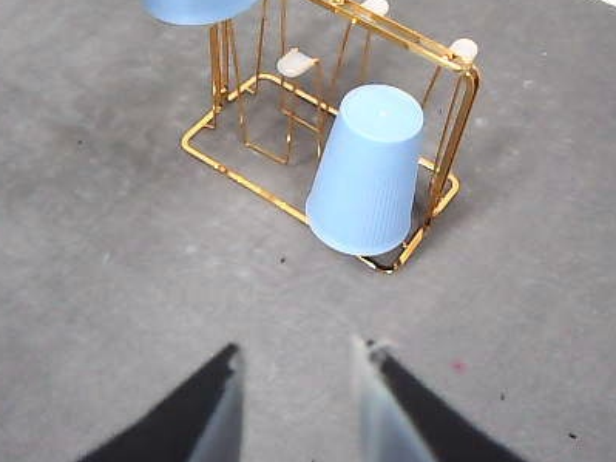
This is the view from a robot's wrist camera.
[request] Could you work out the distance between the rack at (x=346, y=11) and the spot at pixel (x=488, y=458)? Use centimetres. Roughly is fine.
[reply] 43 centimetres
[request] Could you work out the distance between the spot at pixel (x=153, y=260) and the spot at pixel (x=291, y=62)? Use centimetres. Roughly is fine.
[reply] 19 centimetres
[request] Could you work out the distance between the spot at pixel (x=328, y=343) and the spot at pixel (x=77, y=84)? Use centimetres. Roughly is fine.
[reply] 35 centimetres
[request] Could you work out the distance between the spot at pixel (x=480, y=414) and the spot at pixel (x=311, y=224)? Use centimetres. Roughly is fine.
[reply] 18 centimetres
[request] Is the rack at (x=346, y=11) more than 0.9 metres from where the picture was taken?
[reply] No
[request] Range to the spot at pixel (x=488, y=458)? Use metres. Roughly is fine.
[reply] 0.09 metres
